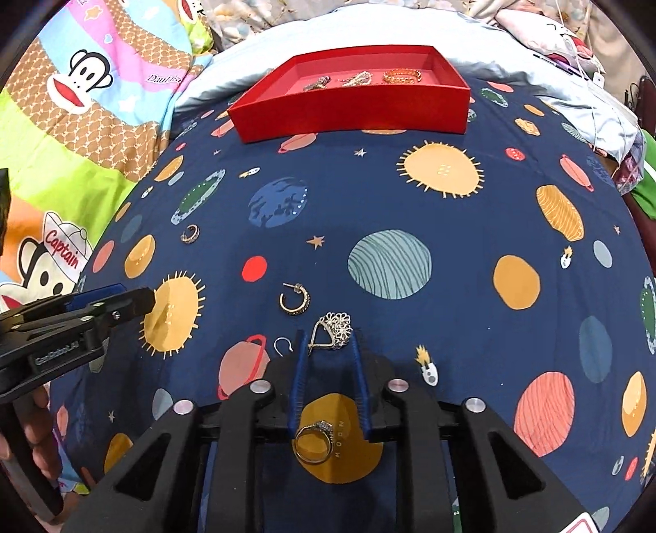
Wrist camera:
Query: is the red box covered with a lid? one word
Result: No
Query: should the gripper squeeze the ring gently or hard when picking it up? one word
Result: Gently
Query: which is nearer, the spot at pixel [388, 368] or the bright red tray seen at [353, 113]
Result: spot at pixel [388, 368]
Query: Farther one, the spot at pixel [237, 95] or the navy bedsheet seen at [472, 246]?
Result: spot at pixel [237, 95]
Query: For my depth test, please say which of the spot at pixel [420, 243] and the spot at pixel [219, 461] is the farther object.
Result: spot at pixel [420, 243]
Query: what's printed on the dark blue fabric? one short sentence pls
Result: It has a space print with colorful planets, suns, stars and little rockets.
